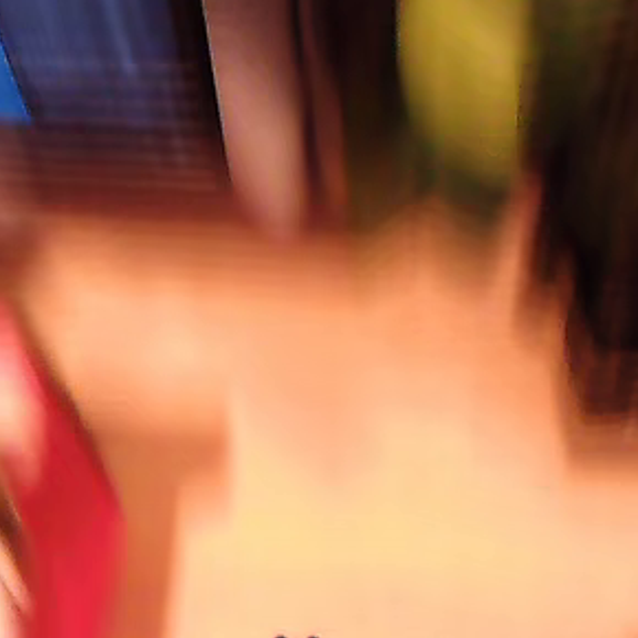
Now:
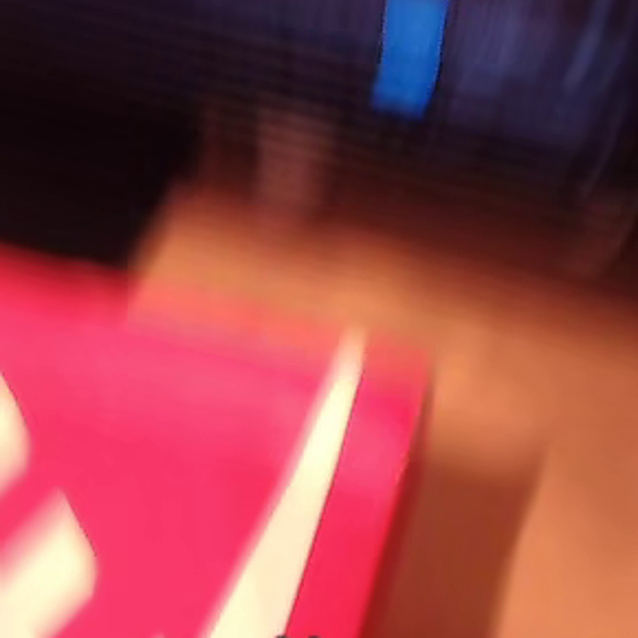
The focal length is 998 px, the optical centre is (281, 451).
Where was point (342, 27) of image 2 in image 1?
out of view
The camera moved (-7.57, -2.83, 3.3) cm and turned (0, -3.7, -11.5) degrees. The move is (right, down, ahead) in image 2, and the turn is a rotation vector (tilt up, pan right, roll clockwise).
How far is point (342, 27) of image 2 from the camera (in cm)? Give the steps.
Same point in image 1: out of view, so can't triangulate
Depth ≈ 26.5 cm
